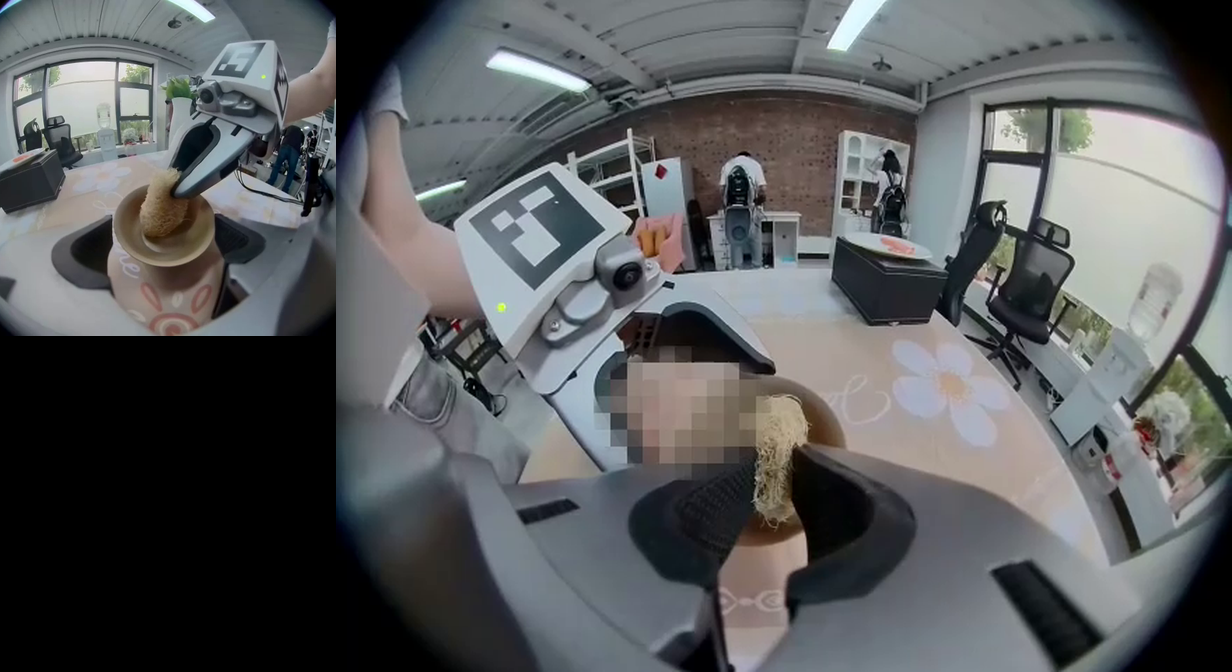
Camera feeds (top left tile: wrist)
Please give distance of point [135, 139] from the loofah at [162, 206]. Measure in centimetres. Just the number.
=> 253.2
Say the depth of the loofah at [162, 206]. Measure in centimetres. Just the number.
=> 12.1
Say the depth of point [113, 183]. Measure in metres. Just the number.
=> 0.234
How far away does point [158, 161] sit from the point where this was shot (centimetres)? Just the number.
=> 38.0
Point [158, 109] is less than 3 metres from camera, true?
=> yep
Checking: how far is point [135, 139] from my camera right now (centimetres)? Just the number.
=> 238.2
